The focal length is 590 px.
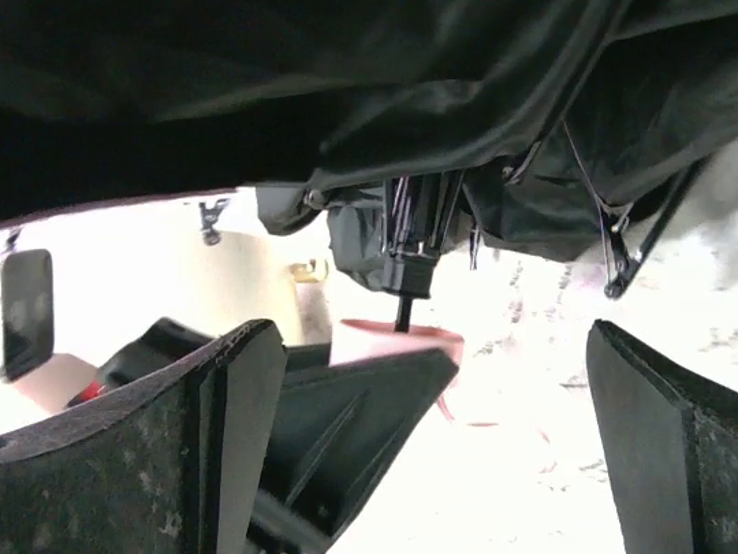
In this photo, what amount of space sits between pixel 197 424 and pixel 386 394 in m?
0.128

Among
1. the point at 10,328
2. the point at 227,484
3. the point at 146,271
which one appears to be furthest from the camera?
the point at 146,271

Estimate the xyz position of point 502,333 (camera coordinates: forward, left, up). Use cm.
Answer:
(30.2, -6.9, -2.9)

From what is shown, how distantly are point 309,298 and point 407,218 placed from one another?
13.68 inches

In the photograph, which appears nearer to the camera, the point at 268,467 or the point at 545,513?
the point at 268,467

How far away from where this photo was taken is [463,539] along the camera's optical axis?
352 mm

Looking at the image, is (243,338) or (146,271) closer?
(243,338)

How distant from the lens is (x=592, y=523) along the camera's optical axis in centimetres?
25.1

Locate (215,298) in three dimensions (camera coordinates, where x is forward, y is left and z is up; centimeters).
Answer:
(46.7, 11.4, -1.6)

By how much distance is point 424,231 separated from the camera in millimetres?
235

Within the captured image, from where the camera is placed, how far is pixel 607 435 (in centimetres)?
12.4

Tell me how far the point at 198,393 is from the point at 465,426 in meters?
0.259

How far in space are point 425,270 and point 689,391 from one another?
15.4 cm

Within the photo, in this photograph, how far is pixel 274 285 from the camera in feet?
1.663

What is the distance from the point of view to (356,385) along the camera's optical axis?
22.5 centimetres

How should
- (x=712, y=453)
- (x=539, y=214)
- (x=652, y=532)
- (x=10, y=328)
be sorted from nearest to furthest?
(x=712, y=453), (x=652, y=532), (x=10, y=328), (x=539, y=214)

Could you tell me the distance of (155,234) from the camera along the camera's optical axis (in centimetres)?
45.6

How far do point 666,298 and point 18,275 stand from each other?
0.740 feet

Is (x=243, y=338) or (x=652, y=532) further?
(x=243, y=338)

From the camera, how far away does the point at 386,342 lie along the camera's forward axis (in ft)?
0.776

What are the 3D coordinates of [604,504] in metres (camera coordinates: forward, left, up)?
(0.243, -0.100, -0.097)

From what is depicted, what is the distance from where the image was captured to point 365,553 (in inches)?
19.66

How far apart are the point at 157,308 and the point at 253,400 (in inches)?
13.07
